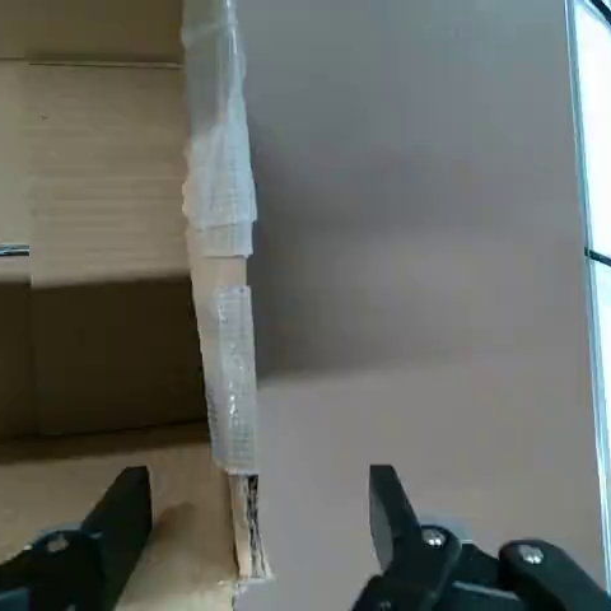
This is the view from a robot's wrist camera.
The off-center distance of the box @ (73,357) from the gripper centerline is 12.1 cm left.
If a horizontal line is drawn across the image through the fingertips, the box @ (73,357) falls above it.
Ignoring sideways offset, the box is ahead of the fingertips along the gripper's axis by 13.8 cm.
